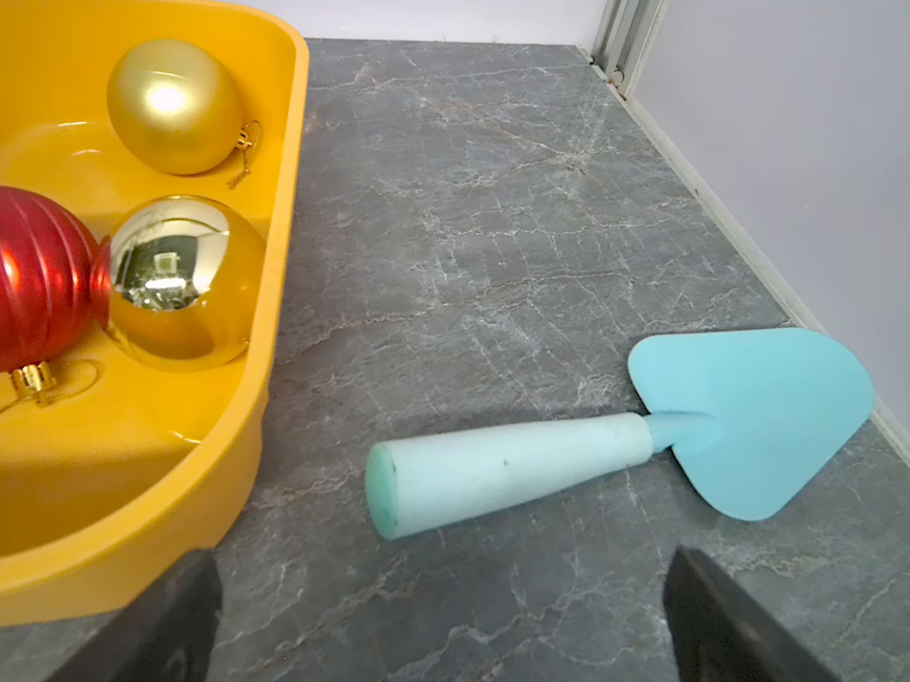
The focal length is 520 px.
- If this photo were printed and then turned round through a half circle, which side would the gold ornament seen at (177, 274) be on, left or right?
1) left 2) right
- 2
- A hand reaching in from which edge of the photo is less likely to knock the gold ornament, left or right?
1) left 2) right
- 2
